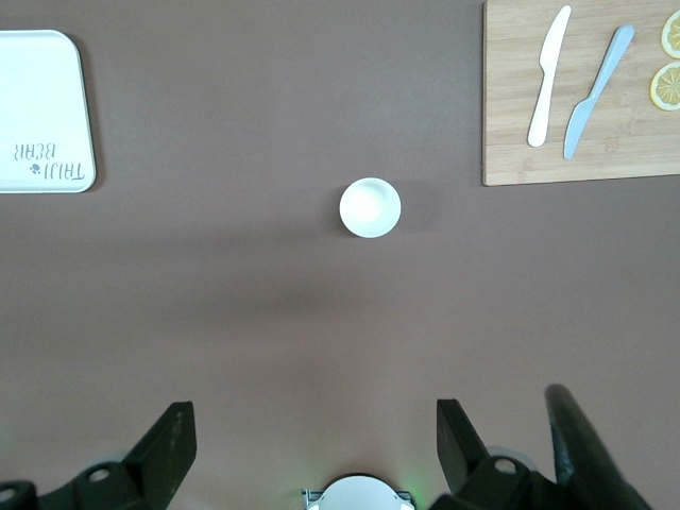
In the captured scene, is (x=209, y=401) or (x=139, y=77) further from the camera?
(x=209, y=401)

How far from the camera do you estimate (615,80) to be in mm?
537

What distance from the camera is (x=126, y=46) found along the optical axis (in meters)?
0.566

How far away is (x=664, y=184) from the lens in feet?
1.874

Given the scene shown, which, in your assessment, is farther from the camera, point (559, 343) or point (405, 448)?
point (405, 448)

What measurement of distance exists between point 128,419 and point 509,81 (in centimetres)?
79.7

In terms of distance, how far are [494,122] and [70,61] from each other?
1.949ft

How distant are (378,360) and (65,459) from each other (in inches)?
23.18

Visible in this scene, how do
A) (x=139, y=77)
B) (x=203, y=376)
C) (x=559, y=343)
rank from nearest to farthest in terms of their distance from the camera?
(x=139, y=77) → (x=559, y=343) → (x=203, y=376)

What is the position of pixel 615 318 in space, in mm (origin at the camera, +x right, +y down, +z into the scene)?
(414, 93, 618)

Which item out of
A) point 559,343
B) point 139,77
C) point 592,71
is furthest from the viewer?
point 559,343

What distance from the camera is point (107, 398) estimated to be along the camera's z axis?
692 millimetres

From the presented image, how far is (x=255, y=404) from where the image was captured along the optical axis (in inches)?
26.78

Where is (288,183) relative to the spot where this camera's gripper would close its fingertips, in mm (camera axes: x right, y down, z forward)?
(-68, -166, 434)

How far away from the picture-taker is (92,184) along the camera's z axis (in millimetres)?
610

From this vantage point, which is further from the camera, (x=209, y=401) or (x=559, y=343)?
(x=209, y=401)

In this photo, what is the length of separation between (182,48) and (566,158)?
0.552 meters

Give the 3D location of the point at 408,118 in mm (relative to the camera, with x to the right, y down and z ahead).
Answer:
(92, -192, 570)

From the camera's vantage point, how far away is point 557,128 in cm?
55.3

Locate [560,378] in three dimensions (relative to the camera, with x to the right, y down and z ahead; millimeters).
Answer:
(344, 193, 644)

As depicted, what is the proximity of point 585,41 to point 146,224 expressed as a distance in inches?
26.06

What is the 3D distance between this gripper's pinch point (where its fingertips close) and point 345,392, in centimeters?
52.9

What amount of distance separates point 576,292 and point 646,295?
0.340 ft

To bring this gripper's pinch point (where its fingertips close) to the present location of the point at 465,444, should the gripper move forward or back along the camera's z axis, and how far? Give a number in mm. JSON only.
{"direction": "back", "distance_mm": 47}

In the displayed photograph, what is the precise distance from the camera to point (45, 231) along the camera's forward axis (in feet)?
2.070

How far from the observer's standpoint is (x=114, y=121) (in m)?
0.590

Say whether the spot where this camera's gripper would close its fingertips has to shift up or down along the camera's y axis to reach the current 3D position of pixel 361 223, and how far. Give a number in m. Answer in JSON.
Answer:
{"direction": "up", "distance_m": 0.103}
